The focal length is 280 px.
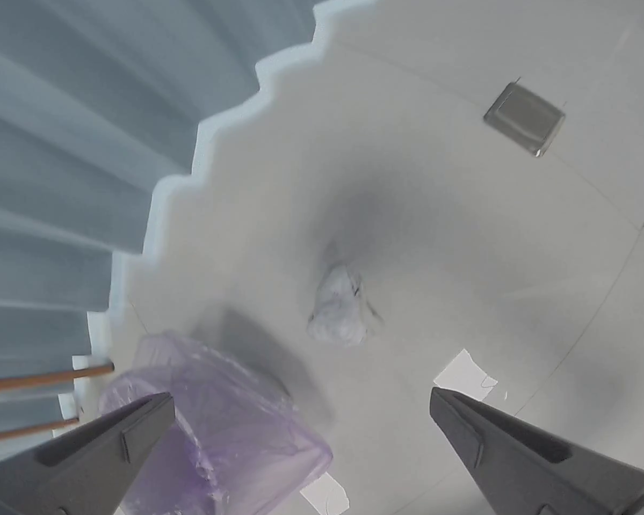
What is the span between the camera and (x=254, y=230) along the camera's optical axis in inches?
20.43

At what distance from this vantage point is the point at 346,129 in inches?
19.33

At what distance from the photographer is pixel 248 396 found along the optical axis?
0.971 ft

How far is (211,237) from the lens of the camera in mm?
551

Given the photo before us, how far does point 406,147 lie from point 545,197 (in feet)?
0.80

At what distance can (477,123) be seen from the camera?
0.42 m

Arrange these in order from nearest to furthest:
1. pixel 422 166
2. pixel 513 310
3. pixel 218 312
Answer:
pixel 513 310
pixel 422 166
pixel 218 312

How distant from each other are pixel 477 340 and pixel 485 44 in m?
0.56

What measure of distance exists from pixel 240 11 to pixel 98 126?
0.34m

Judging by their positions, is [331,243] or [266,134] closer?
[331,243]

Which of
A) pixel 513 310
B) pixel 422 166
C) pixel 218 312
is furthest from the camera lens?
pixel 218 312

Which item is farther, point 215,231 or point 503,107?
point 215,231

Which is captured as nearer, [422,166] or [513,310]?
[513,310]

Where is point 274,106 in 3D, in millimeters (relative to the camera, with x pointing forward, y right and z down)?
(553, -100, -328)

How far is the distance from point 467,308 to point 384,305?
12.4cm

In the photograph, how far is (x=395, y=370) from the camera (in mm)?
399

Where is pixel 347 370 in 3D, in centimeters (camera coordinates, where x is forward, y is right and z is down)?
(42.3, 4.2, 17.9)

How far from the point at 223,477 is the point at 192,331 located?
1.216 feet

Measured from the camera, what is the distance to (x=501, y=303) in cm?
36.6

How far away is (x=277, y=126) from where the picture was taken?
541 mm

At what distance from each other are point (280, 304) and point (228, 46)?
19.20 inches

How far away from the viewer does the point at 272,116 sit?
551 millimetres

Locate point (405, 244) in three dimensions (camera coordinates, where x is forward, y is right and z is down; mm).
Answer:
(428, 131, -21)
